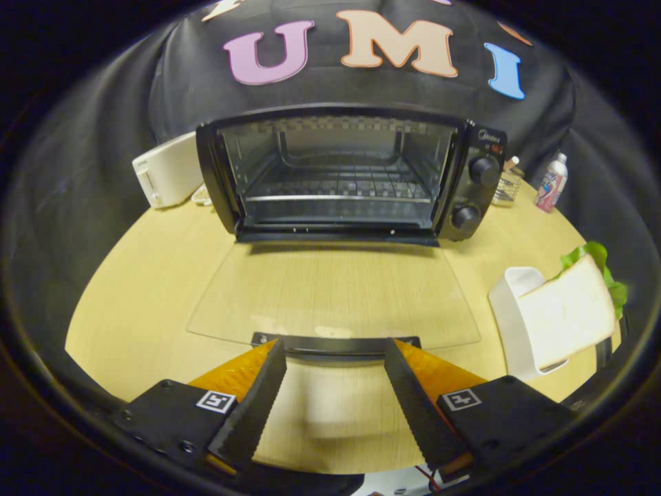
<question>The point at (191, 191) — depth? Give it in meters. Round it. Digits only.</question>
<answer>0.45</answer>
<question>What depth does the camera see the white toaster at (167, 169) at? Give it in meters. Round it. Digits only.</question>
<answer>0.36</answer>
<question>Is it more than 0.3 m from the camera to the dark handle at (336, 342)?</question>
<answer>No.</answer>
<question>For the white dish at (511, 324) and the point at (257, 417), whose distance to the camera is larger?</question>
<answer>white dish at (511, 324)</answer>
<question>i need the depth for the point at (494, 117)
Give it in meters. Round it. Digits only.</question>
<answer>0.48</answer>
<question>Looking at this photo, what's the depth of the point at (295, 187)? Give it in meters. Round it. Digits only.</question>
<answer>0.33</answer>
<question>The point at (186, 311) vs the point at (373, 110): how much deeper into the scene is the first? Give it in meters. Round it. Digits only.</question>
<answer>0.05</answer>
